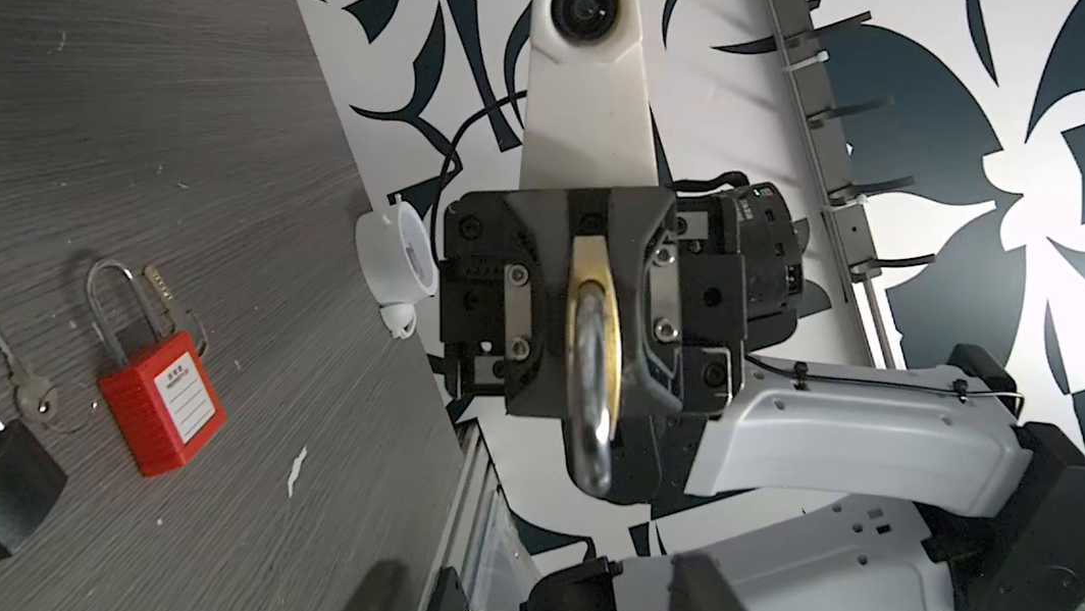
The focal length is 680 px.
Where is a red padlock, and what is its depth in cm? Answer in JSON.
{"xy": [161, 398], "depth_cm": 29.0}
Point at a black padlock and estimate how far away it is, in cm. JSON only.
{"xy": [5, 487], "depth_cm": 22.2}
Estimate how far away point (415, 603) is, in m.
0.501
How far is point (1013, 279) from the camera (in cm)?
70.8
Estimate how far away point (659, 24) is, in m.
0.691
